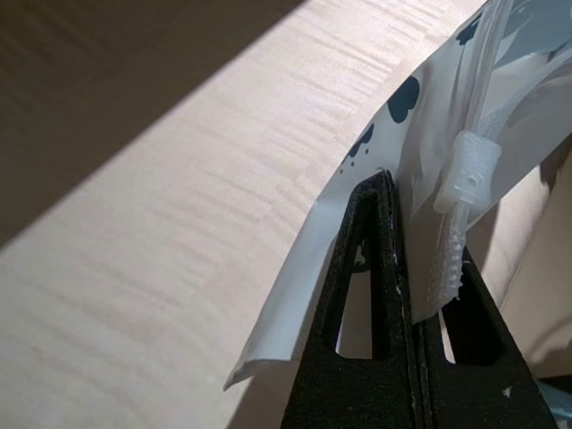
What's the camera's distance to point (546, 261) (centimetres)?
119.1 centimetres
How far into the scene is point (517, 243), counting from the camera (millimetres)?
309 millimetres
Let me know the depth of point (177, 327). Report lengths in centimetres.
25.0 centimetres
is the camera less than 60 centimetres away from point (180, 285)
Yes
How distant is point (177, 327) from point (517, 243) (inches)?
7.6 inches
